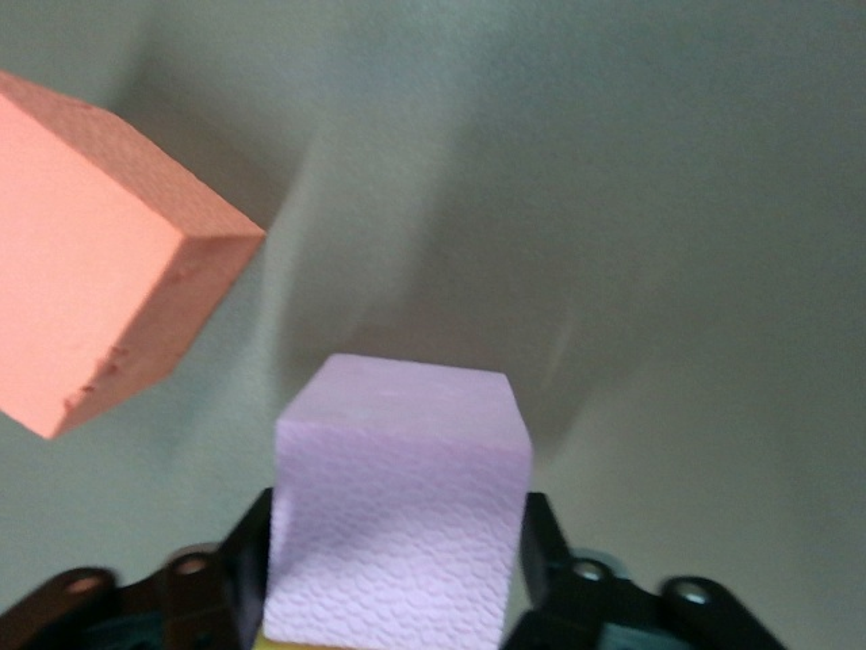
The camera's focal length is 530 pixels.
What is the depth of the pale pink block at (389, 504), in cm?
12.2
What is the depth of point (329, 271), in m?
0.174
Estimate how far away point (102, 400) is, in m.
0.138
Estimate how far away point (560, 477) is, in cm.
18.9
